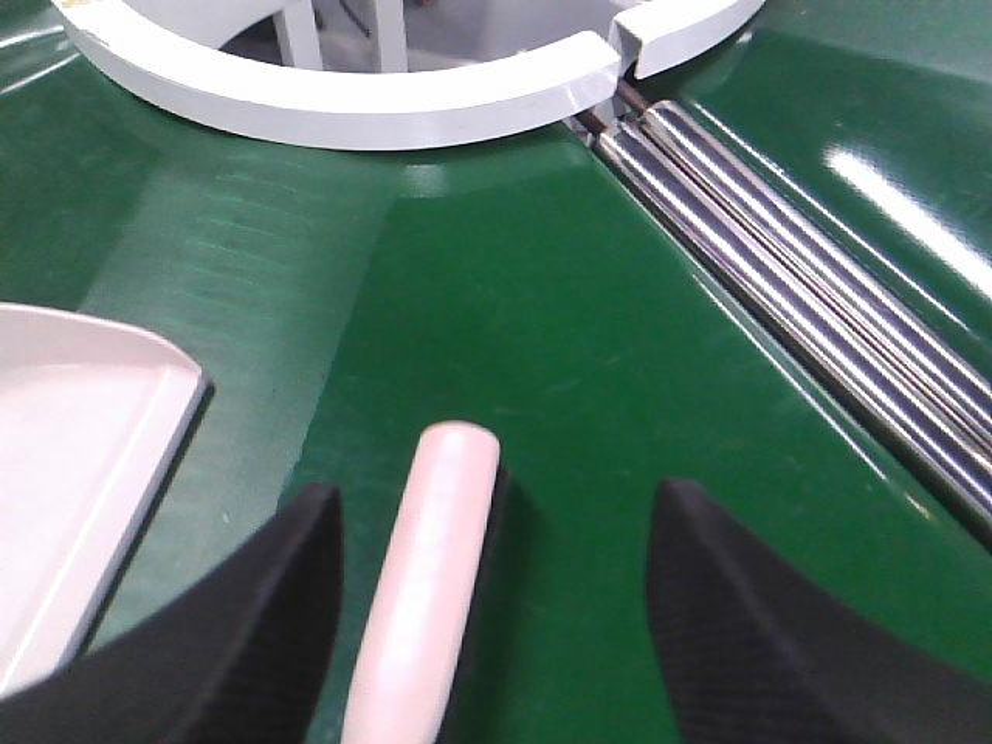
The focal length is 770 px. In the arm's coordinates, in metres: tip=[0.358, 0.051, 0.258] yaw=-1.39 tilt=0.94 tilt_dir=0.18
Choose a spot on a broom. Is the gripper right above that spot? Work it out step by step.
Broom: at (425, 588)
Spot straight below the gripper: (480, 729)
Offset right in the image ≈ -0.022 m
Offset up in the image ≈ 0.044 m
Image right, in the arm's axes = (cos(yaw), sin(yaw)) = (cos(-1.39), sin(-1.39)) = (0.180, -0.984)
Image up, in the arm's axes = (-sin(yaw), cos(yaw)) = (0.984, 0.180)
Move = offset right × image right + offset up × image up = -0.022 × (0.180, -0.984) + 0.044 × (0.984, 0.180) = (0.039, 0.030) m
Goal = tip + move = (0.358, 0.051) + (0.039, 0.030) = (0.397, 0.081) m
Distance to move = √(0.039² + 0.030²) = 0.049 m
Lined up (within 0.02 m)? 0.049 ≥ 0.02, so no
